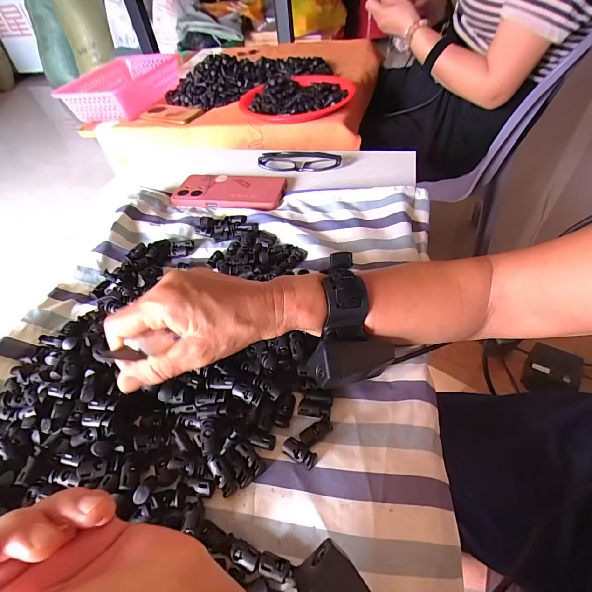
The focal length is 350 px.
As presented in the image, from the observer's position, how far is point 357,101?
31.24 inches

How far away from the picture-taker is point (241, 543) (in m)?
0.23

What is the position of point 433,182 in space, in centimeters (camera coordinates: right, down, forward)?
(35.6, -29.4, 89.6)

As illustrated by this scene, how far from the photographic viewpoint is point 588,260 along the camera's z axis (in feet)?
0.80

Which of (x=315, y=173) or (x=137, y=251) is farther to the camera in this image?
(x=315, y=173)

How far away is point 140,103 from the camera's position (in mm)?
1036

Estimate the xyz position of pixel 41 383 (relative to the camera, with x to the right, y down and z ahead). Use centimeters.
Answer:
(-22.8, 7.8, 31.0)

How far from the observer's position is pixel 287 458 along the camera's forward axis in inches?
10.67

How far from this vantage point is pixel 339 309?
0.28 metres

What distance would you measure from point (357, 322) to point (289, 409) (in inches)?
3.70

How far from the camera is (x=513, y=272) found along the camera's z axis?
0.961ft

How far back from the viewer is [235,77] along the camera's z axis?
3.027 ft

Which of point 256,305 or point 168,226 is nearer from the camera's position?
point 256,305

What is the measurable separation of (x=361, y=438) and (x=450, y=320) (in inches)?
5.01

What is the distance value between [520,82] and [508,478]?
0.75m

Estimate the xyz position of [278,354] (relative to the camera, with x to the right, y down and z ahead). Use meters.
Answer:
(-0.015, 0.053, 0.314)

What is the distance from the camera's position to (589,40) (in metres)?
0.65

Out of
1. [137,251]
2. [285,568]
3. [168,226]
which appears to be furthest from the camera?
[168,226]

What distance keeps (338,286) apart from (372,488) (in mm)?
152

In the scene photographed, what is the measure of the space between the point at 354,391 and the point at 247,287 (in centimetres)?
13.0

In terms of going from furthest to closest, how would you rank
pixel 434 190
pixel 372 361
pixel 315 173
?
pixel 434 190
pixel 315 173
pixel 372 361

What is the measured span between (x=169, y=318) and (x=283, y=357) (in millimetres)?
115
